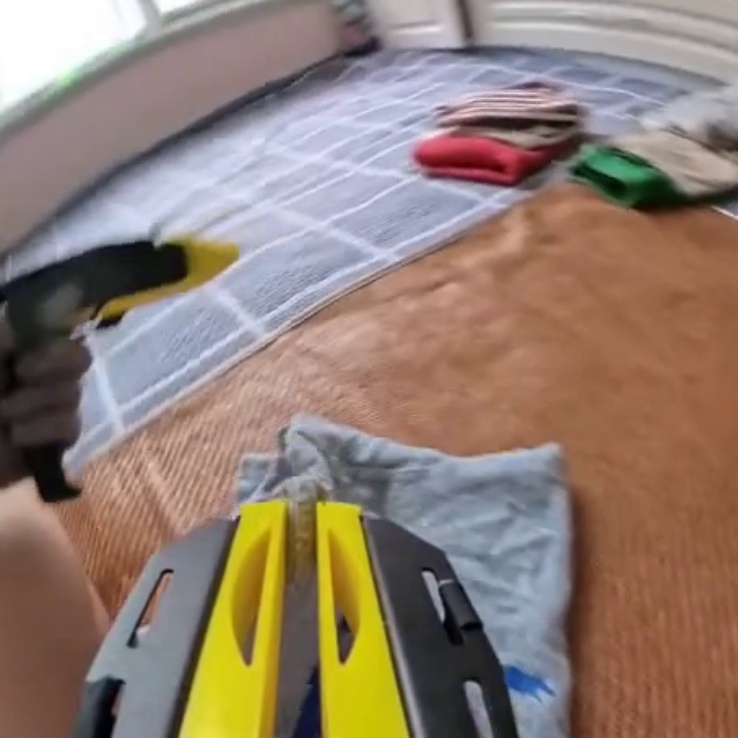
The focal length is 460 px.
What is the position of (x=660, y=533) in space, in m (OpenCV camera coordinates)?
(0.206, 0.098, 0.268)

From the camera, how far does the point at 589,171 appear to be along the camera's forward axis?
2.089 feet

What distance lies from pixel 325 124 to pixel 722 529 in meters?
1.34

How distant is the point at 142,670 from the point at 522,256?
579 mm

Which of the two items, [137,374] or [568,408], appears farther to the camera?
[137,374]

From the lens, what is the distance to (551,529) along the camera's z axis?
261 millimetres

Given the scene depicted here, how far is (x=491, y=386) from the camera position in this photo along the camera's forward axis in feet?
1.31

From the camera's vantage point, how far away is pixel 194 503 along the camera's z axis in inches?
14.53

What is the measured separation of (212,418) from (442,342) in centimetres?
24.3

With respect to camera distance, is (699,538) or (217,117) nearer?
(699,538)

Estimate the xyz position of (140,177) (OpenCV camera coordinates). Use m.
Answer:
(-0.760, -0.716, 1.468)

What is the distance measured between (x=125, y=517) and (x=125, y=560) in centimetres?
4.8

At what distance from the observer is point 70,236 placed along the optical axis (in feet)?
4.12

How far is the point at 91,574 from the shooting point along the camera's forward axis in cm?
33.0

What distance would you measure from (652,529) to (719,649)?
0.308ft

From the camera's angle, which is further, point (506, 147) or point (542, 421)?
point (506, 147)

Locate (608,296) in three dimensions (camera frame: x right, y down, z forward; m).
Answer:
(0.256, -0.091, 0.471)

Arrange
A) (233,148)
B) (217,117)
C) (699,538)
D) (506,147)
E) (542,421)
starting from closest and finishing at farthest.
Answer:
(699,538), (542,421), (506,147), (233,148), (217,117)

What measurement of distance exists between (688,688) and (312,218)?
0.78 metres

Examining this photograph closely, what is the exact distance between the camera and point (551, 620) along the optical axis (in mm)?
220

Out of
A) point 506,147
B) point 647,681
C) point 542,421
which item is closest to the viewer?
point 647,681

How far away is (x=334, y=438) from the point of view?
1.073 ft

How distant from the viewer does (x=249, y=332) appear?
1.795 ft
